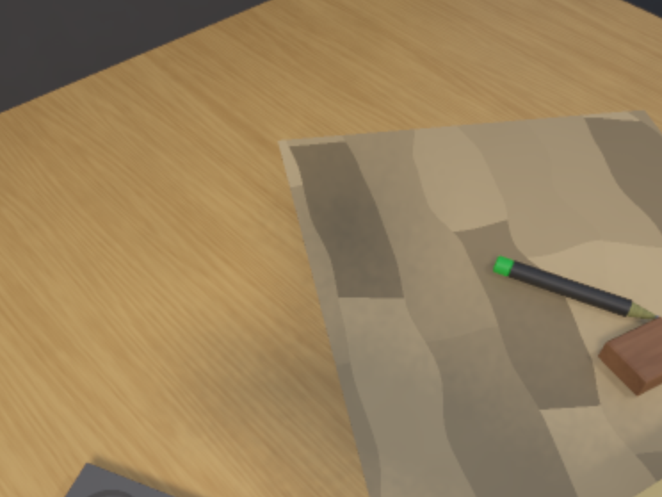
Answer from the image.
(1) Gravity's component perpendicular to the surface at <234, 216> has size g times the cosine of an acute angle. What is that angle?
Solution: 0°
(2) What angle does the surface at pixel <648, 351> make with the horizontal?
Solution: 0°
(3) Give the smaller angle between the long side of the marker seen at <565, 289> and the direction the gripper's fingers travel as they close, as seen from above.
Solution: 27°
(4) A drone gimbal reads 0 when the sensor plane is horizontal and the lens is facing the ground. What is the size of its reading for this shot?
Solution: 45°
